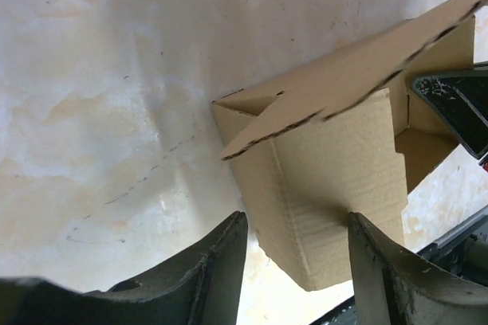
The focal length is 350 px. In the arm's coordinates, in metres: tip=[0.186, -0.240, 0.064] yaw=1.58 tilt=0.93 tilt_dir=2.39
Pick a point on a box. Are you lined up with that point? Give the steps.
Box: pixel (341, 164)
Spot straight below the gripper: (296, 220)
Offset right in the picture ≈ 0.011 m
Offset up in the picture ≈ 0.025 m
Picture right, in the arm's axes = (cos(yaw), sin(yaw)) = (cos(1.58), sin(1.58)) = (-0.009, 1.000)
Picture up, in the arm's axes = (-sin(yaw), cos(yaw)) = (-1.000, -0.009)
Move = offset right × picture right + offset up × picture up = 0.011 × (-0.009, 1.000) + 0.025 × (-1.000, -0.009) = (-0.025, 0.011) m
New position = tip + move = (0.186, -0.240) + (-0.025, 0.011) = (0.161, -0.229) m
Distance to move = √((-0.025)² + 0.011²) = 0.027 m
Lined up (within 0.02 m)? 0.027 ≥ 0.02, so no
